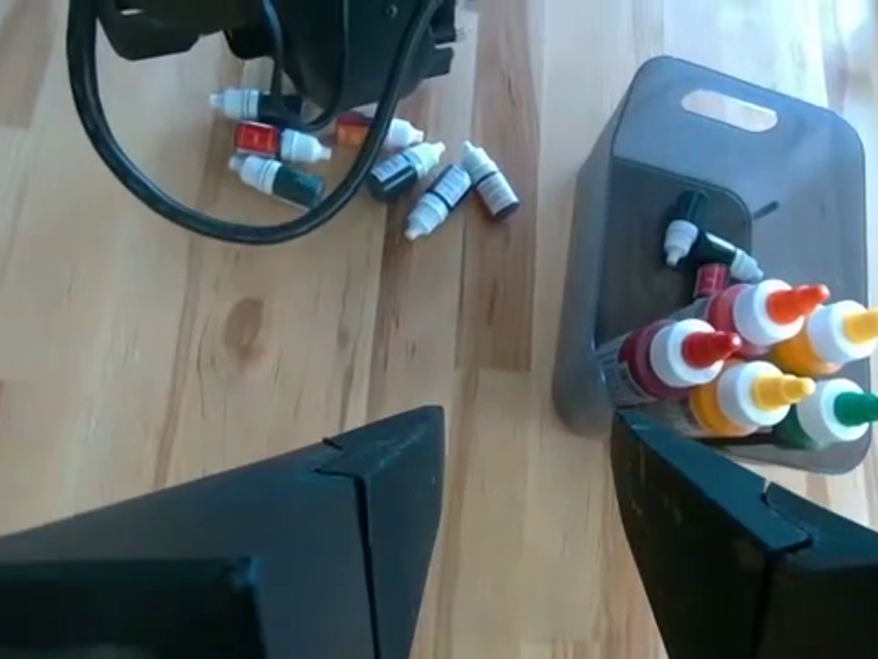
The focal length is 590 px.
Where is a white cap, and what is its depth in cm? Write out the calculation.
Pixel: (681, 235)
Endpoints: (666, 263), (687, 220)
Apparent size = √((687 − 666)² + (263 − 220)²) = 48 px
Real size ≈ 2.8 cm
Depth = focal length × real size ÷ apparent size = 590 × 2.8 ÷ 48 = 34.4 cm
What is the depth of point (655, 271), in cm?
36.3
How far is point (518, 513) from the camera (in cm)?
31.1
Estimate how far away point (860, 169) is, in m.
0.315
